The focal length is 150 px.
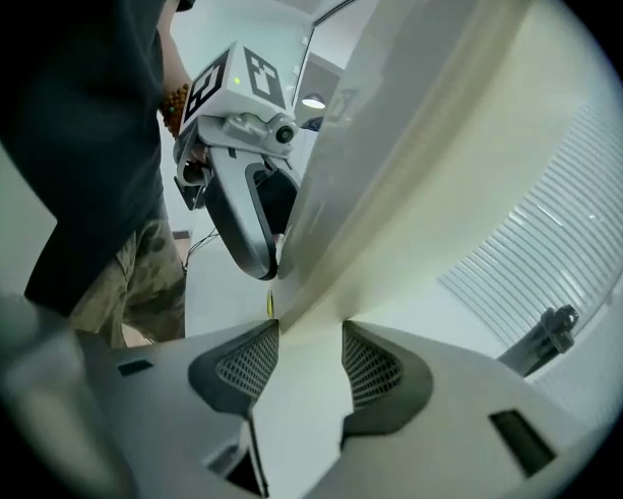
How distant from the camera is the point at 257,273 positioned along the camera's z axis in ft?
0.288

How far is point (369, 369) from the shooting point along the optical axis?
0.242 ft

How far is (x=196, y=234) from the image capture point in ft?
0.947

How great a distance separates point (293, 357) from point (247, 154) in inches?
9.64

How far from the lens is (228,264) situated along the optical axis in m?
0.274

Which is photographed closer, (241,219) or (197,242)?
(241,219)

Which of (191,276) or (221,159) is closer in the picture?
(221,159)

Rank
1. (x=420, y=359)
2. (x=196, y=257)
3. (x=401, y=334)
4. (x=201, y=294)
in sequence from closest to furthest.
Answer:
(x=420, y=359), (x=401, y=334), (x=201, y=294), (x=196, y=257)

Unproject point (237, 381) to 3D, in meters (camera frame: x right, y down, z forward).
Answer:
(-0.041, 0.074, 0.065)

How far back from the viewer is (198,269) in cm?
24.8

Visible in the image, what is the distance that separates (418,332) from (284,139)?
0.372 metres

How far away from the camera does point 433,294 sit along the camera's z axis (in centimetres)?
34.9

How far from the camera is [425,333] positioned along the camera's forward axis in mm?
243

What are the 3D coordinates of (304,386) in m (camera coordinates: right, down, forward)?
(-0.010, 0.185, 0.167)

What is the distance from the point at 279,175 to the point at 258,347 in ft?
0.447

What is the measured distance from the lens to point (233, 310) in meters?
0.218

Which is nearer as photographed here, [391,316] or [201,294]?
[201,294]

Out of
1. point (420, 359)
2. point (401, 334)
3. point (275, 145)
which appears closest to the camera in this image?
point (420, 359)

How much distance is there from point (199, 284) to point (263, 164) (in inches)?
9.27

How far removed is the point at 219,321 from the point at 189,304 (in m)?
0.060

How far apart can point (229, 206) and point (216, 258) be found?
0.248 m

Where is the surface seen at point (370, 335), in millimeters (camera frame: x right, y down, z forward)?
(35, 51, 80)

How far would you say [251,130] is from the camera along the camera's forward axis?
9.1 centimetres
